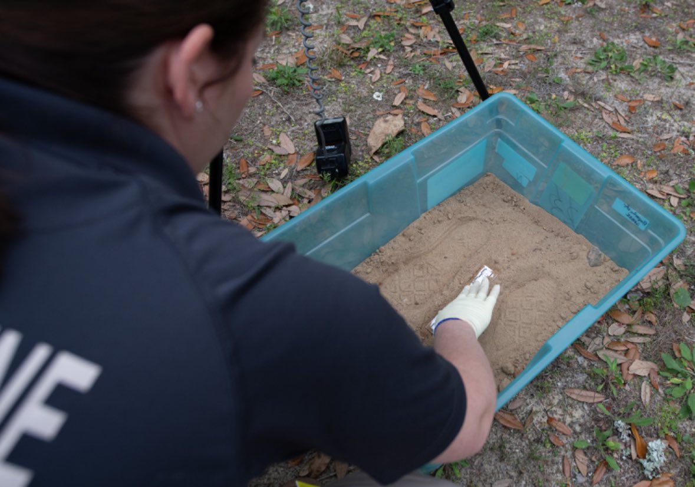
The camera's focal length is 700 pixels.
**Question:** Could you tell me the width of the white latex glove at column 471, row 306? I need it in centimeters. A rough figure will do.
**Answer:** 8 centimeters, roughly.

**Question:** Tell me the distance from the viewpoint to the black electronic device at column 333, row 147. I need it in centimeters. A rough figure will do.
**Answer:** It's roughly 153 centimeters from the lens.

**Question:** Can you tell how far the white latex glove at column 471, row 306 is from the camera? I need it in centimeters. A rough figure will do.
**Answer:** Looks like 128 centimeters.

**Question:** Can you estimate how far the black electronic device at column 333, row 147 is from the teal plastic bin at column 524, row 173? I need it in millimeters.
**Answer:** They're about 417 millimeters apart.

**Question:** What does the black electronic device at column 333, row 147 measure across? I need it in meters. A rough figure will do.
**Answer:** Something like 0.08 meters.

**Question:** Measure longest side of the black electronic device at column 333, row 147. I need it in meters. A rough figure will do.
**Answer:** Approximately 0.13 meters.

